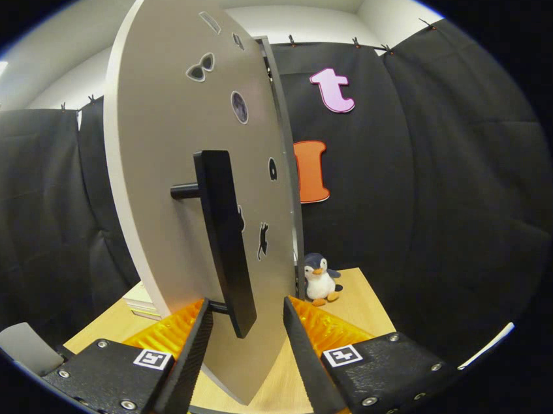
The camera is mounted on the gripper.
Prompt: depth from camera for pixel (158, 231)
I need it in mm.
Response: Close to 111 millimeters.

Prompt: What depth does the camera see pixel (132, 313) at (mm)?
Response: Its depth is about 599 millimeters.

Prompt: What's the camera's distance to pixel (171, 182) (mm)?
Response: Close to 124 millimeters.

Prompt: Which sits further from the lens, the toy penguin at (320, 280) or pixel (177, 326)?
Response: The toy penguin at (320, 280) is the more distant one.

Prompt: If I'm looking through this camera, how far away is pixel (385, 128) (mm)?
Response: I'd say 825 millimeters.

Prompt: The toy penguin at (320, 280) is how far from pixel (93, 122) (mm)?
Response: Estimated: 1496 millimeters.

